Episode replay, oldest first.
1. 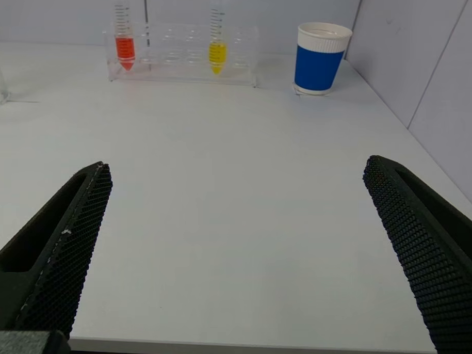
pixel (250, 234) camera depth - 11.3 inches
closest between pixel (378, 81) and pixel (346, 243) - pixel (346, 243)
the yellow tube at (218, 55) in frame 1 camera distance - 20.5 inches
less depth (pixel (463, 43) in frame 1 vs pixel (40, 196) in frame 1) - pixel (40, 196) in frame 1
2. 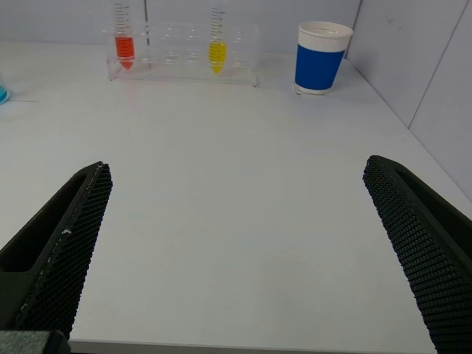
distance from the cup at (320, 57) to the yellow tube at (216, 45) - 6.1 inches
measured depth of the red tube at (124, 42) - 20.0 inches
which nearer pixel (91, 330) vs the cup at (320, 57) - pixel (91, 330)
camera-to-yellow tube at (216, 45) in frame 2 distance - 20.3 inches
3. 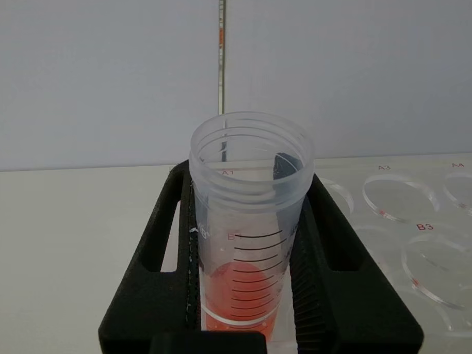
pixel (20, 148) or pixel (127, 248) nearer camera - pixel (127, 248)
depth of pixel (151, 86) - 8.9 inches
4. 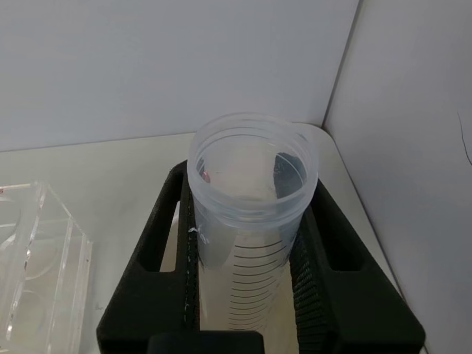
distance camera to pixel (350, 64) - 9.8 inches
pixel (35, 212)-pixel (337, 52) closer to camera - pixel (35, 212)
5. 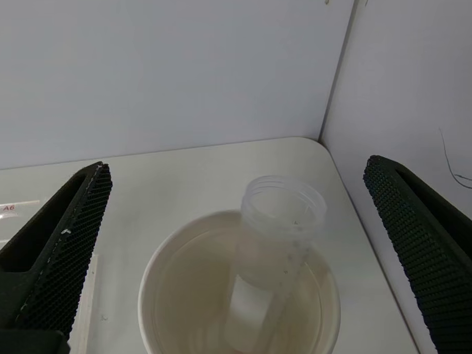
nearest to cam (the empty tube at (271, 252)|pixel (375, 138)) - the empty tube at (271, 252)
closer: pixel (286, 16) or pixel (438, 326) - pixel (438, 326)
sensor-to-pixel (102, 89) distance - 9.7 inches
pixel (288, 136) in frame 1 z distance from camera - 16.8 inches
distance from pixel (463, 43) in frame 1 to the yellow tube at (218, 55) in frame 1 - 12.2 inches
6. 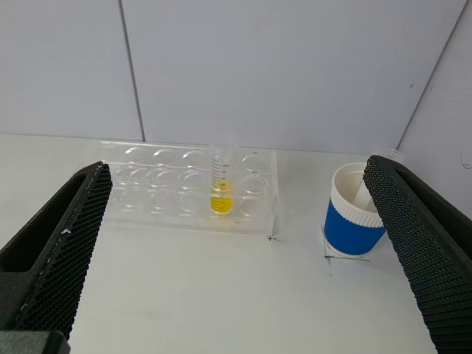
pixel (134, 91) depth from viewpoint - 19.0 inches
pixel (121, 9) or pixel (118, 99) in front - pixel (121, 9)
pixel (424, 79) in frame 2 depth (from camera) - 17.3 inches
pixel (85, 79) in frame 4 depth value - 9.4 inches
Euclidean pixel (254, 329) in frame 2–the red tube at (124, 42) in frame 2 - 18.1 inches
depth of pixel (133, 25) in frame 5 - 8.5 inches
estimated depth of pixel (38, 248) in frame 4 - 7.6 inches
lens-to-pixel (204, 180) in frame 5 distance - 11.2 inches
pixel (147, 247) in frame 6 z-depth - 15.5 inches
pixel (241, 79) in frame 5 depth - 10.3 inches
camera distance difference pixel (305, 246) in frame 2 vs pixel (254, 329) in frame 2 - 2.5 inches
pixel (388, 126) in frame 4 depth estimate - 8.2 inches
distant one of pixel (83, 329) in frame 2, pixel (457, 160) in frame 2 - pixel (457, 160) in frame 2
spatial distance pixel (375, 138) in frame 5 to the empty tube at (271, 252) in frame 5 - 4.7 inches
